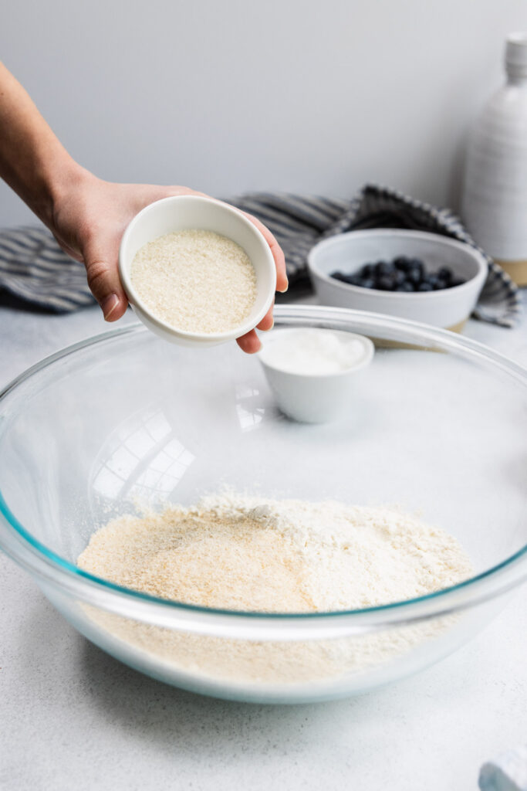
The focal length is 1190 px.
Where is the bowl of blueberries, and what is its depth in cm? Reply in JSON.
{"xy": [399, 275], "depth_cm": 95.6}
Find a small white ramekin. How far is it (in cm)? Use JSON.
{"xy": [204, 221], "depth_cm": 65.4}
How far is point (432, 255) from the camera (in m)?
1.020
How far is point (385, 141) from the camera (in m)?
1.156
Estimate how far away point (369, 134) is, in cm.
114.8
